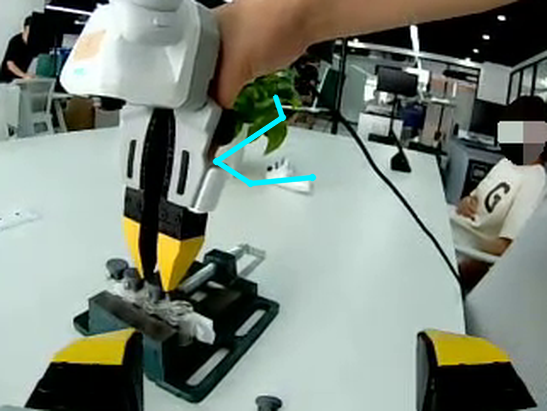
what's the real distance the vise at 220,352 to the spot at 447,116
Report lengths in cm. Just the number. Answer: 540.6
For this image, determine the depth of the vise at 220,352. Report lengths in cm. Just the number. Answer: 28.6
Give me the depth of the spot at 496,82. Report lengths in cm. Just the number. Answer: 513.5
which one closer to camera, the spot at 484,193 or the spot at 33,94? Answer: spot at 484,193
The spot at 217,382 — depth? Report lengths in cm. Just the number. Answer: 24.9
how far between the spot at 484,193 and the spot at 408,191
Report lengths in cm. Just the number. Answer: 47.9
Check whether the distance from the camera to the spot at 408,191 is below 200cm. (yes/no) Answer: Yes.
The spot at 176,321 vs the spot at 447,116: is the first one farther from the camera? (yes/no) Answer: No.
